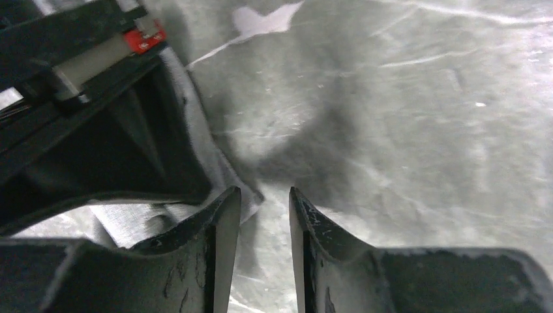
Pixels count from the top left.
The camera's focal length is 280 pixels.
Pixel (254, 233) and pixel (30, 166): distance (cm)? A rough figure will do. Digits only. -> 12
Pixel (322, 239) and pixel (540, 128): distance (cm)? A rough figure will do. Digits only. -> 9
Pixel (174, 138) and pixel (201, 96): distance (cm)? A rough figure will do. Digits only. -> 3
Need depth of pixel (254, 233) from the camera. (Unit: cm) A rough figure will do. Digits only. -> 18
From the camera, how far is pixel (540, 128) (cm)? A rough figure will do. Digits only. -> 10
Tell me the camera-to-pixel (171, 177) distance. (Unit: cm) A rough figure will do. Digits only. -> 13
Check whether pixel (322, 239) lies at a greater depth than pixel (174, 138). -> No.
